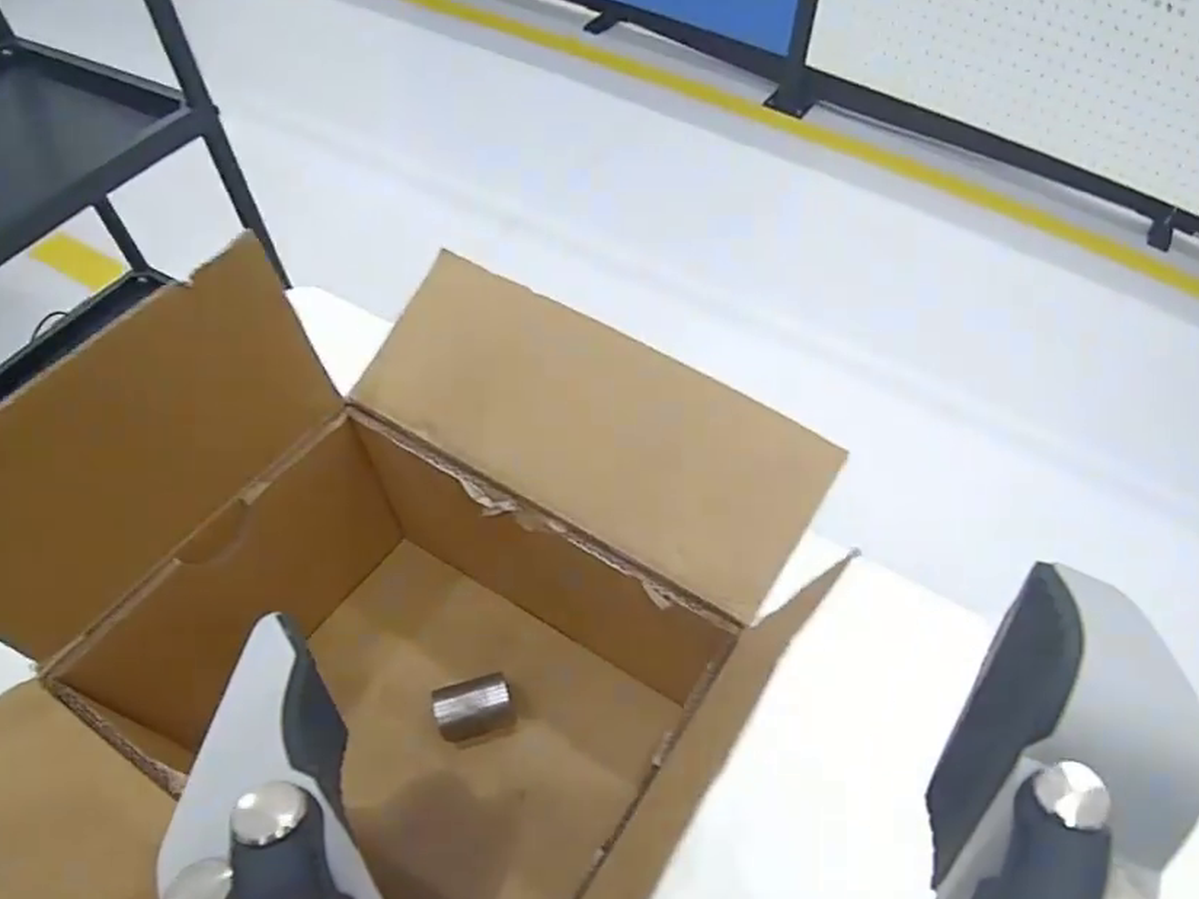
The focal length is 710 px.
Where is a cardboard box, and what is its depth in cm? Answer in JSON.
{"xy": [528, 495], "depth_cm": 41.7}
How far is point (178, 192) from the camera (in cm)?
166.3
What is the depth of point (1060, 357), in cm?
171.0
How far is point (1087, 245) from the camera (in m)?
1.97
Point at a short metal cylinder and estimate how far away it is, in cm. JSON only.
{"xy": [470, 709], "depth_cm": 47.9}
